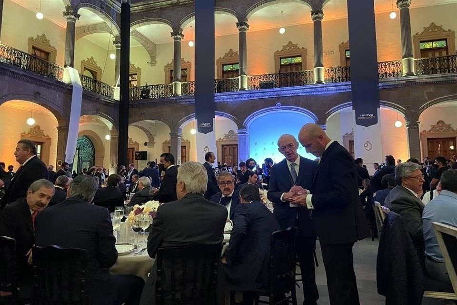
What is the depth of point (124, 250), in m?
2.71
